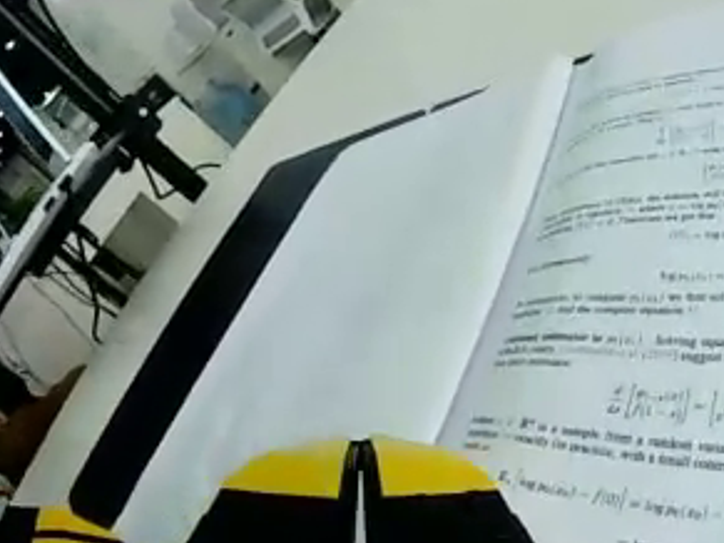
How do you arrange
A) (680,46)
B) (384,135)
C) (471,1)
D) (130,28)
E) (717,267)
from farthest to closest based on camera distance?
1. (130,28)
2. (471,1)
3. (384,135)
4. (680,46)
5. (717,267)

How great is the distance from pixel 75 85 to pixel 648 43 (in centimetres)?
58.4

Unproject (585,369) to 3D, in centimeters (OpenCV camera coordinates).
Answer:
(5.7, 2.6, 12.5)

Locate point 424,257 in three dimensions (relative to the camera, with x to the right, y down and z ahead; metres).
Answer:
(0.024, -0.005, 0.206)

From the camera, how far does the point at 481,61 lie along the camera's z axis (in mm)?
295

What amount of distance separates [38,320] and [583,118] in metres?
1.832

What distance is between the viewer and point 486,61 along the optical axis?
291mm

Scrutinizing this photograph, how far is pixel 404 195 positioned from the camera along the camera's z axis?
0.252 metres

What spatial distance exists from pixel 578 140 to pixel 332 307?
12.5 cm

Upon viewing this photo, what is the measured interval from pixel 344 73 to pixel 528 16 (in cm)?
23.1

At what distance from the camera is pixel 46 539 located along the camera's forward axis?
20.2 centimetres

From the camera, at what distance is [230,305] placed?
0.325 m

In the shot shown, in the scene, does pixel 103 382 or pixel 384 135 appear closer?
pixel 384 135

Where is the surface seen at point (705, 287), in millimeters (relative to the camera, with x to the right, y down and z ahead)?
(85, 6, 111)

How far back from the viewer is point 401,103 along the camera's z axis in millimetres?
338

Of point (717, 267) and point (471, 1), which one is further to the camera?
point (471, 1)

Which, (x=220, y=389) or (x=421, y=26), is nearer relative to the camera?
(x=220, y=389)

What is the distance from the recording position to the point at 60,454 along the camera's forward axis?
0.381 metres

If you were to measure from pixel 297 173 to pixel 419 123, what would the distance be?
0.128m

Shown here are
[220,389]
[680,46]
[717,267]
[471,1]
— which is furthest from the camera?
[471,1]

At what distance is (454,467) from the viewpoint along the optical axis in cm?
9.7

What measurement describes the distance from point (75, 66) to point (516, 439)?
0.629 m

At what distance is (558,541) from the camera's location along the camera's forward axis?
0.101m
